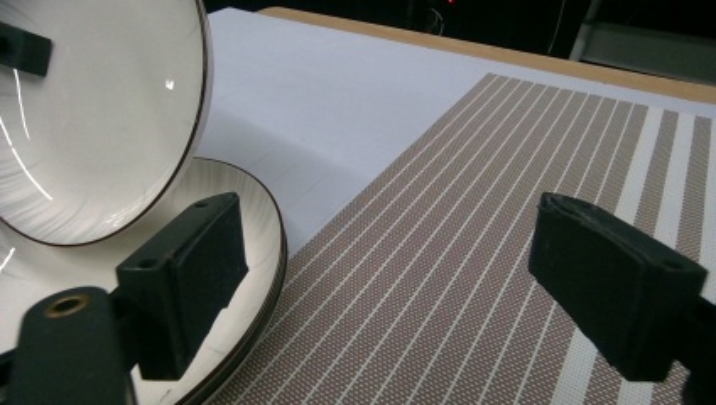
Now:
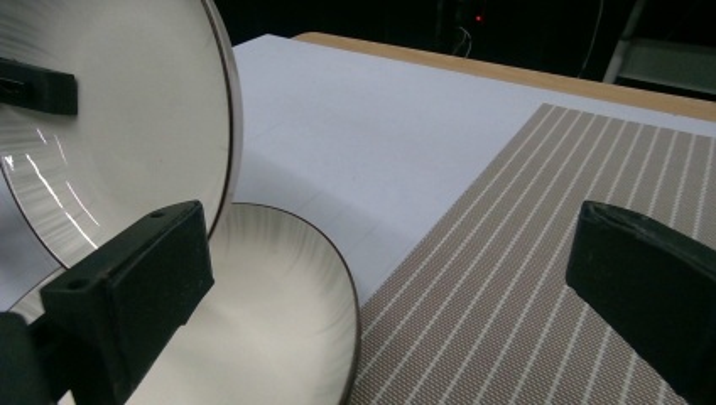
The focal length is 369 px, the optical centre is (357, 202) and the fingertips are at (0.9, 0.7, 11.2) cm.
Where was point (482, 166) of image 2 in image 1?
[424, 128]
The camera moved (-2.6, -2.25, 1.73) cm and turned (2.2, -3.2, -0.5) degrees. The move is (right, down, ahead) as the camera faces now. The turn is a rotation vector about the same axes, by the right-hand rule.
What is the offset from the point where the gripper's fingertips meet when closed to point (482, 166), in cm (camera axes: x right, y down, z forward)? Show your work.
Match in image 1: (424, 128)
Lens distortion: small
With the camera's turn undone = (424, 128) rotated by (-2.2, 3.2, 0.5) degrees = (446, 143)
Disparity in x = 446 − 482 = -36 px
Pixels from centre = 446 − 357 = 89 px
Depth = (focal length × move right − pixels from centre × move ahead) ÷ disparity = (369 × (-2.6) − 89 × 1.73) ÷ (-36) = (-959.4 − 153.97) ÷ (-36) = -1113.37 ÷ (-36) = 30.9 cm
Right of the camera = (x − centre x) × depth ÷ focal length = (482 − 357) × 30.9 ÷ 369 = 10.5 cm
Down from the camera = (y − centre y) × depth ÷ focal length = (166 − 202) × 30.9 ÷ 369 = -3.0 cm
From the fingertips = (right, down, depth) − fingertips = (10.5, -3.0, 30.9) − (0.9, 0.7, 11.2) = (9.6, -3.7, 19.7) cm
Between the fingers? no
